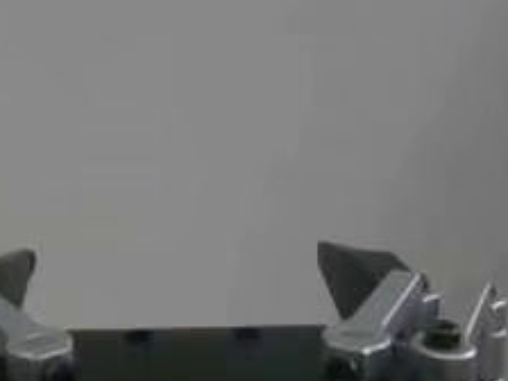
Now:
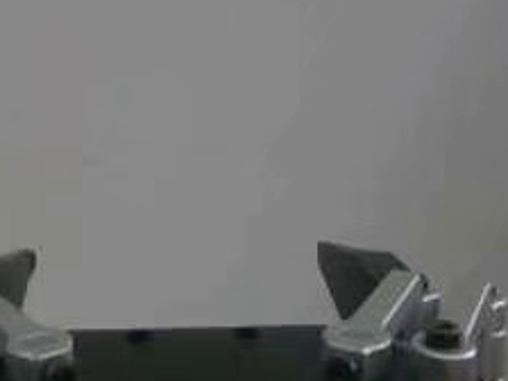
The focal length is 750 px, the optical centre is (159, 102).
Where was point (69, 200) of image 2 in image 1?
[60, 234]
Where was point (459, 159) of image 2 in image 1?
[457, 188]
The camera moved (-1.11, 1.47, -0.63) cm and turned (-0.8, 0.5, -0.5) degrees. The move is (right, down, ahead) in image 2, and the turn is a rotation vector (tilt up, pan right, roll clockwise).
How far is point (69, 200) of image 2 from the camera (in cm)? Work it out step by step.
In image 1: (60, 234)
Lens distortion: small
Corrected for the turn = (60, 234) rotated by (0.8, -0.5, 0.5) degrees = (52, 222)
Disparity in y = 222 - 200 = 22 px
Pixels from centre = 222 - 102 = 120 px
Depth = (focal length * move down - pixels from centre * move ahead) / disparity = (750 * 1.47 - 120 * (-0.63)) / 22 = (1102.5 - (-75.6)) / 22 = 1178.1 / 22 = 53.5 cm
